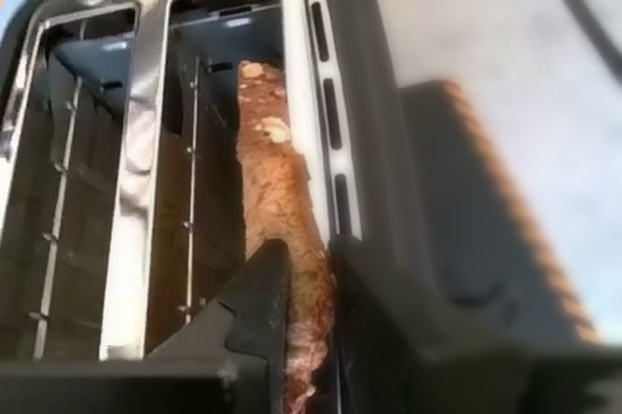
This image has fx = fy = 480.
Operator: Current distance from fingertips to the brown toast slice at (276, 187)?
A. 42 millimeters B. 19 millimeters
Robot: B
